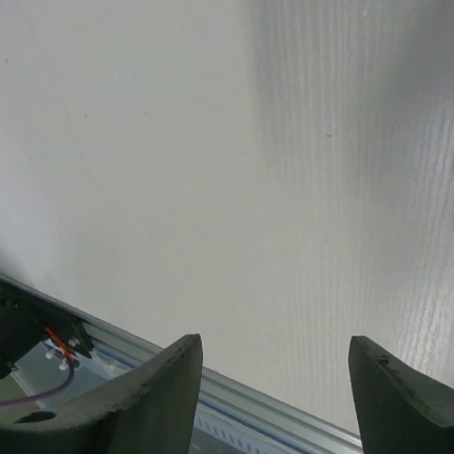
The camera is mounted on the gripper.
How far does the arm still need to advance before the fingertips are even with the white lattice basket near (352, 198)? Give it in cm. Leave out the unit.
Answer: white lattice basket not visible
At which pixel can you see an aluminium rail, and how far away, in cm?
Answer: (249, 413), 45.2 cm
